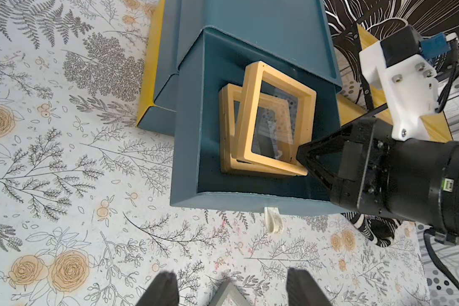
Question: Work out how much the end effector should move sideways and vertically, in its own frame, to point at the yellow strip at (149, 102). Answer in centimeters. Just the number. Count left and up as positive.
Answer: 10.4, -5.8

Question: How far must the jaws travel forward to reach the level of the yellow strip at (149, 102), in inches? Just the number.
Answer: 11.1

